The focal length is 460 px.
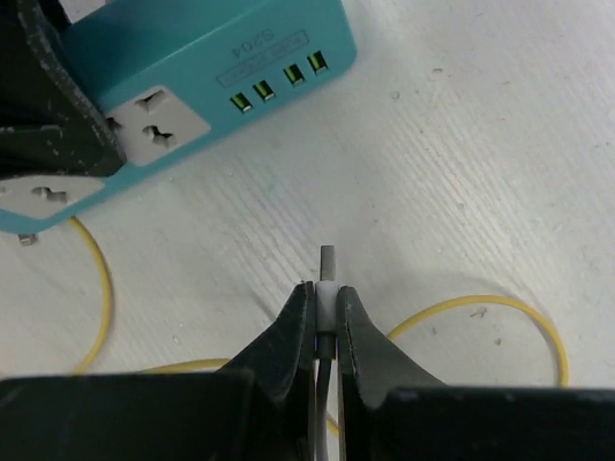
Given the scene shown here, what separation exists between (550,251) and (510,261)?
17mm

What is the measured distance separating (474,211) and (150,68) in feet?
0.43

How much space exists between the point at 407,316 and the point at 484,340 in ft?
0.11

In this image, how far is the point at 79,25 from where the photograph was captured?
0.495 feet

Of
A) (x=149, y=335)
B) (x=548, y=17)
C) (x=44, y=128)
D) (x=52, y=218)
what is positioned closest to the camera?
(x=44, y=128)

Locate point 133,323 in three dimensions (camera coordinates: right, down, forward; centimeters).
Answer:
(-8.1, 4.3, 21.3)

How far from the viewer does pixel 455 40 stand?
17.6 centimetres

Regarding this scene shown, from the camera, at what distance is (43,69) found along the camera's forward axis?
0.11 metres

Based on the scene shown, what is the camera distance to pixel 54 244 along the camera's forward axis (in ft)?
0.70

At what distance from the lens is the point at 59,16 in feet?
0.48

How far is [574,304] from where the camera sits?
0.599 ft

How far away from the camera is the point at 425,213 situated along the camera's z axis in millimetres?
187

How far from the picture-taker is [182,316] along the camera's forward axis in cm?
20.9

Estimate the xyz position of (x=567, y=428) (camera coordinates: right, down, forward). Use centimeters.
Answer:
(1.8, 1.4, 3.1)

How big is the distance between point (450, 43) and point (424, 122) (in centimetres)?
3.2

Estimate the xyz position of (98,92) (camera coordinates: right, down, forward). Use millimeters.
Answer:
(-64, -43, 144)

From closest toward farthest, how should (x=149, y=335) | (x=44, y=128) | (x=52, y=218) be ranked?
(x=44, y=128)
(x=52, y=218)
(x=149, y=335)

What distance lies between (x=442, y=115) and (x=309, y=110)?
54mm

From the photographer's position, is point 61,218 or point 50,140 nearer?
point 50,140

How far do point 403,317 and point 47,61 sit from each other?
0.15 meters

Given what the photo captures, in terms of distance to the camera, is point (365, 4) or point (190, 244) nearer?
point (365, 4)

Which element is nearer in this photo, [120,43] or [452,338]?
[120,43]

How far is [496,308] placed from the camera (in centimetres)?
18.7
